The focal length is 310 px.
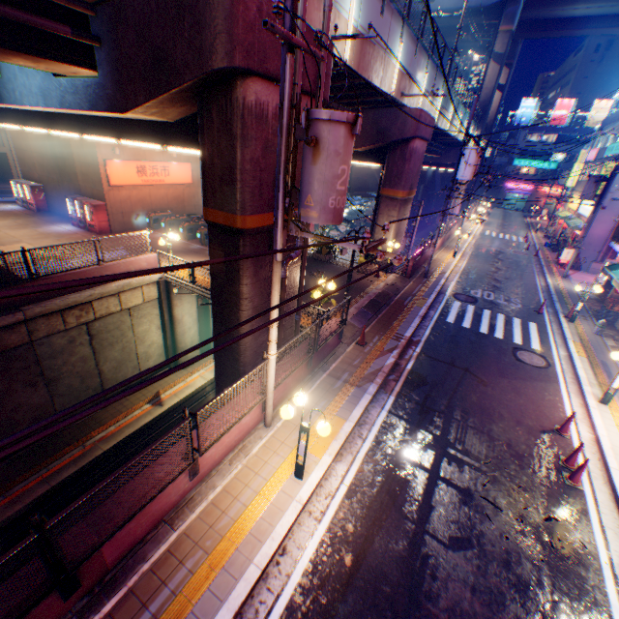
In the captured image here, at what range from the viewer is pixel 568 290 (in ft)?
69.6

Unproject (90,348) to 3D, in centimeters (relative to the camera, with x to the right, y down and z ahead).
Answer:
(-1028, 184, 1452)

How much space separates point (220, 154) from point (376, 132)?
13618 millimetres

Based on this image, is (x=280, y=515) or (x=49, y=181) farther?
(x=49, y=181)

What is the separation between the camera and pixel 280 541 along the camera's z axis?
19.4 ft

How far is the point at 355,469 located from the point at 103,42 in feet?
38.3

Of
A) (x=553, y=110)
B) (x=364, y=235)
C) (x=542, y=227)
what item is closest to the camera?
(x=364, y=235)

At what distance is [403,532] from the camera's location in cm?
647

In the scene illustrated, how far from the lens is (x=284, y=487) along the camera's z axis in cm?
685

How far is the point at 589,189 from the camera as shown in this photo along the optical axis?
20969 mm

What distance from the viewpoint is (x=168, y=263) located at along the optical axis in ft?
58.1

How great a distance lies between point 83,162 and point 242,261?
20.0 meters

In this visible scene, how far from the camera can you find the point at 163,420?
16.3m

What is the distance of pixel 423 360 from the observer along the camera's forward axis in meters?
12.2

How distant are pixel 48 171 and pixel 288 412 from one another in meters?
28.6

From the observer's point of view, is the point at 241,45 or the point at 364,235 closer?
the point at 364,235

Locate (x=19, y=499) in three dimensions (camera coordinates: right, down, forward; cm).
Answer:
(-1092, 716, 1166)

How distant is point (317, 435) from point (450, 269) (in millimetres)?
18941

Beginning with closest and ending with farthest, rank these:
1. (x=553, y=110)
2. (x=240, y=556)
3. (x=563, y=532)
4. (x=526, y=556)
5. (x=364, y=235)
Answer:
(x=364, y=235), (x=240, y=556), (x=526, y=556), (x=563, y=532), (x=553, y=110)

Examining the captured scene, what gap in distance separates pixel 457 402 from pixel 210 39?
11444mm

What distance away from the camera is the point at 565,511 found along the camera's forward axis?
23.8ft

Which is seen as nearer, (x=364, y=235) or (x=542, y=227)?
(x=364, y=235)

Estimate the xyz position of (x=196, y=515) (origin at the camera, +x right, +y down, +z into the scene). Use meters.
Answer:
(-2.25, 4.10, 6.17)
